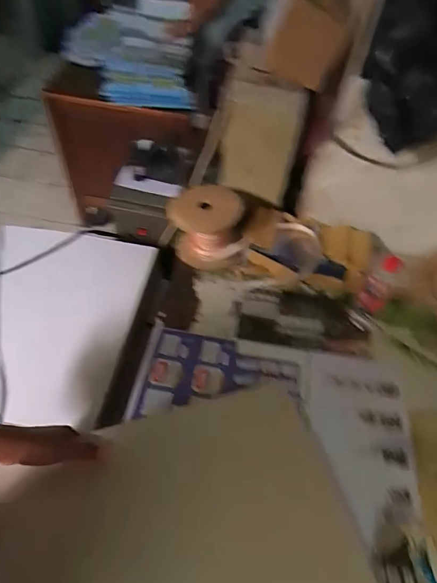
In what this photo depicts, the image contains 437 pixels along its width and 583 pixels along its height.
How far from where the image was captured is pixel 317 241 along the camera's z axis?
0.837 m

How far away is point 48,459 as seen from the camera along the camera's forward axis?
0.533 metres

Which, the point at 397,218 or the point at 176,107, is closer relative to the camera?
the point at 397,218

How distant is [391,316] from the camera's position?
0.801 meters

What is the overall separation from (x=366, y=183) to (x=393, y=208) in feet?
0.326

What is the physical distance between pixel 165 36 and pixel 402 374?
1642mm

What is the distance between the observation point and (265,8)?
1299 millimetres

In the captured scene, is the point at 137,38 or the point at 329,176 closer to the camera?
the point at 329,176

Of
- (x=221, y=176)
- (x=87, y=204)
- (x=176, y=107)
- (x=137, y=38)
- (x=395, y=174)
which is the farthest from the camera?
(x=87, y=204)

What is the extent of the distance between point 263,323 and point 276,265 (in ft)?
0.450

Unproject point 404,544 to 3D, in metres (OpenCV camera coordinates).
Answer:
(0.278, 0.377, 0.537)

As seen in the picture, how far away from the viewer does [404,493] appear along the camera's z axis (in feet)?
1.892

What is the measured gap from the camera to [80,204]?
2.170m

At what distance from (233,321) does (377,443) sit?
0.357 metres

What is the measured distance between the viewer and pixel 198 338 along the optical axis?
0.747m

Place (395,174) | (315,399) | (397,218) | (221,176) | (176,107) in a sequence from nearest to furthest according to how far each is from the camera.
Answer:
(315,399), (395,174), (397,218), (221,176), (176,107)

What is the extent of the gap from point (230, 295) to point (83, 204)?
5.177 feet

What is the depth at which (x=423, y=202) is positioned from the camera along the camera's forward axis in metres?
0.801

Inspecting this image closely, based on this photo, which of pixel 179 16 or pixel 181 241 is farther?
pixel 179 16

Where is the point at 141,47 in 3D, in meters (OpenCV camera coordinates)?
(-0.321, -1.022, 1.729)

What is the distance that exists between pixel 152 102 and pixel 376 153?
1.138 metres

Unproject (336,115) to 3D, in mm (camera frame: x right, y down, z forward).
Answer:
(208, -305, 691)

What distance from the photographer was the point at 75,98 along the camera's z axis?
61.17 inches
